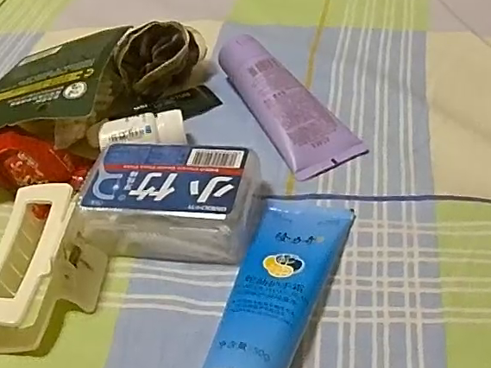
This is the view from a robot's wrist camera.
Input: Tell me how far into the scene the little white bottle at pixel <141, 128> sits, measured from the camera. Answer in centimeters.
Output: 33.5 centimeters
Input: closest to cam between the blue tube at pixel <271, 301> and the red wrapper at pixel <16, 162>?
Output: the blue tube
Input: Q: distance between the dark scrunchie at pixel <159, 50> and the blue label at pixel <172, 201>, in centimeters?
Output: 12.0 centimeters
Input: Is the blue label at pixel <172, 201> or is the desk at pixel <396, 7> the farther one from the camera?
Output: the desk
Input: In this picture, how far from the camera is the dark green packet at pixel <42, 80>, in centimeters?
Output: 35.3 centimeters
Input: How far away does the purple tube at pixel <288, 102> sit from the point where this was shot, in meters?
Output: 0.359 meters
